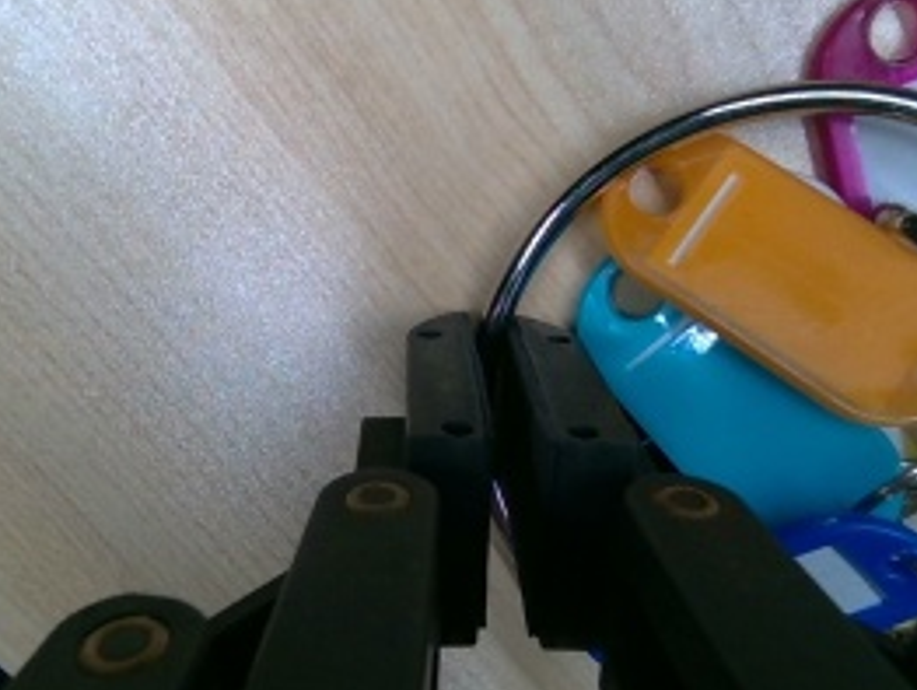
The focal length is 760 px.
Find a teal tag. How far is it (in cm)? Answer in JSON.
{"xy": [719, 408], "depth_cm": 9.8}
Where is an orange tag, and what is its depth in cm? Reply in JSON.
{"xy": [778, 278], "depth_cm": 9.2}
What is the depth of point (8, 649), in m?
0.123
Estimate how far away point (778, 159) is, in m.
0.099
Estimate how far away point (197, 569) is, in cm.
11.8
